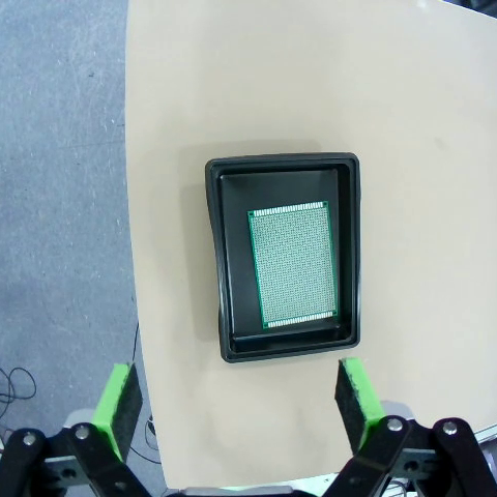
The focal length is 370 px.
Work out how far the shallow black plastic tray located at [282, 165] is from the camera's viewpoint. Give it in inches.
Depth: 12.5 inches.
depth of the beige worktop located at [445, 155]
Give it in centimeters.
It's roughly 36.3 centimeters from the lens.
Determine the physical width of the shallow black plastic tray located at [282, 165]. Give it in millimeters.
Around 134 millimeters, I'd say.
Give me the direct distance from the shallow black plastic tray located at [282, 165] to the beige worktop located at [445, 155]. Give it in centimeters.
Roughly 20.1 centimeters.
